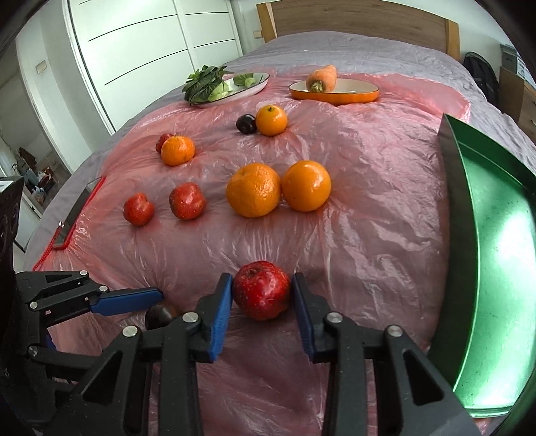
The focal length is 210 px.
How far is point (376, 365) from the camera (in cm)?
6.1
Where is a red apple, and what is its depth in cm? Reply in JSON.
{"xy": [261, 289], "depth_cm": 9.7}
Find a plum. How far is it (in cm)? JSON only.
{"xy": [160, 315], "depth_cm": 11.1}
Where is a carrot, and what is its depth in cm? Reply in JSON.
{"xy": [322, 78], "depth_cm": 26.7}
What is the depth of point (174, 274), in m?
0.133
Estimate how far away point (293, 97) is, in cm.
31.1
